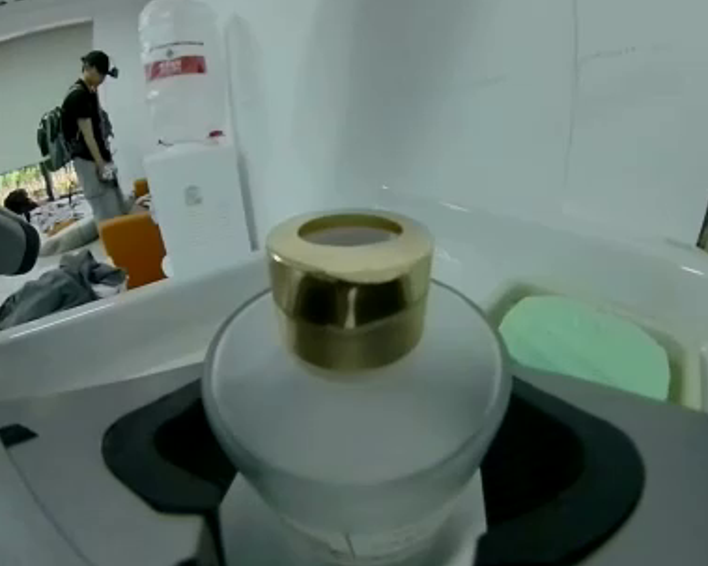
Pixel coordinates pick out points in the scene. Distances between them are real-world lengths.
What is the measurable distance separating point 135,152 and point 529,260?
3.823m

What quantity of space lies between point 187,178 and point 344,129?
0.647m

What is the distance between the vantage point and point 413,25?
19.5 cm

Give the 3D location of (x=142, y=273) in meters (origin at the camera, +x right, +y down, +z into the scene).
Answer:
(-1.125, -0.009, 1.318)

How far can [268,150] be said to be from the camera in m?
0.608

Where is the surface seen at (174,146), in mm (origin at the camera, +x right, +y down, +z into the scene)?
(-574, -408, 731)

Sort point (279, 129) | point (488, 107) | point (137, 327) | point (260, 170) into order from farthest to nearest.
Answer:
point (260, 170)
point (279, 129)
point (488, 107)
point (137, 327)

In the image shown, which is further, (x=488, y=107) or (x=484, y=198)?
(x=484, y=198)

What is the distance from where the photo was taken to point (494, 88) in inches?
6.69

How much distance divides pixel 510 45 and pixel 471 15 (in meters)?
0.046

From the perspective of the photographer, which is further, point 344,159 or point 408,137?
point 344,159

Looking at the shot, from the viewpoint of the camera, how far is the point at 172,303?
167mm

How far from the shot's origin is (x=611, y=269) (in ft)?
0.452

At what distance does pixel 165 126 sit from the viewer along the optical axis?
701 mm

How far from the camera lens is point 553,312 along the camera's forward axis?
0.130 metres

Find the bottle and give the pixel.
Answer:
(355, 391)

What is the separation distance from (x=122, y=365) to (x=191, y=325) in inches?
2.03

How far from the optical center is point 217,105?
734mm
